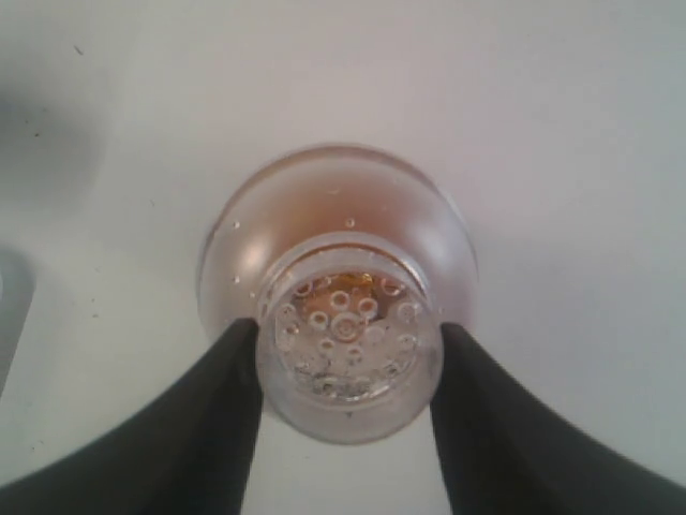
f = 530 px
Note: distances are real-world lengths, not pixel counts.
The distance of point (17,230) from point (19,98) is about 7.9 centimeters.
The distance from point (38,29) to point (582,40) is 32.6 centimeters.
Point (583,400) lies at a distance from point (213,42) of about 30.9 centimeters.
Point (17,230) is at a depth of 32.2 centimeters.
